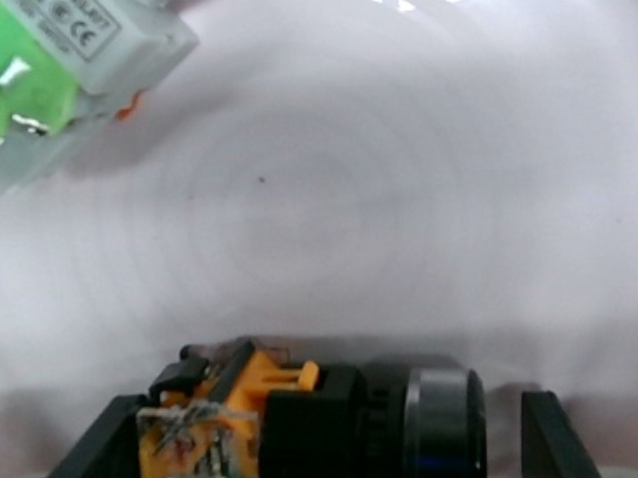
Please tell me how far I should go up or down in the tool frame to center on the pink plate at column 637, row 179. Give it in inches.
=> To bring the jaws onto the pink plate at column 637, row 179 vertically in the wrist view, the gripper should travel 2.3 inches up.
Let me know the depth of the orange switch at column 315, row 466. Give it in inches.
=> As far as I can tell, the orange switch at column 315, row 466 is 4.9 inches from the camera.
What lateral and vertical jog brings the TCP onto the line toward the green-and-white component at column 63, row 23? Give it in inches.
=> To point right at the green-and-white component at column 63, row 23, I need to shift 1.7 inches left and 3.5 inches up.
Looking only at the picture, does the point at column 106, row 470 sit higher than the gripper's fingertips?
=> No.
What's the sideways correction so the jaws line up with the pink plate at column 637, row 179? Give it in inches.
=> The left/right displacement of the pink plate at column 637, row 179 relative to the tool tip is 2.5 inches right.
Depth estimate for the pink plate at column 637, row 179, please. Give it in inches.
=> The distance between the lens and the pink plate at column 637, row 179 is 5.4 inches.
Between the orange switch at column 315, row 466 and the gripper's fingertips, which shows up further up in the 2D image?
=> The gripper's fingertips are further up in the 2D image.
